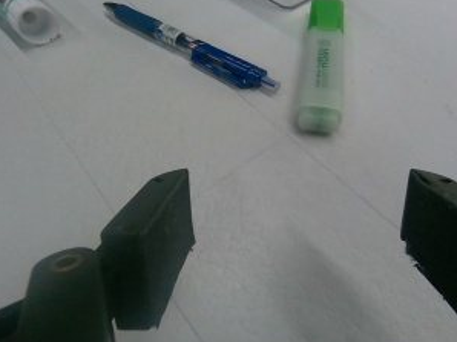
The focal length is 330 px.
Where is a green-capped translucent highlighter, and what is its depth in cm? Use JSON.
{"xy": [319, 108], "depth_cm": 17.2}
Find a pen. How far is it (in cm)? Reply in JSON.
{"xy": [215, 62], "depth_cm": 20.2}
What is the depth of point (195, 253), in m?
0.14
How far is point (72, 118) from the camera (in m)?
0.19
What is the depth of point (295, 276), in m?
0.14
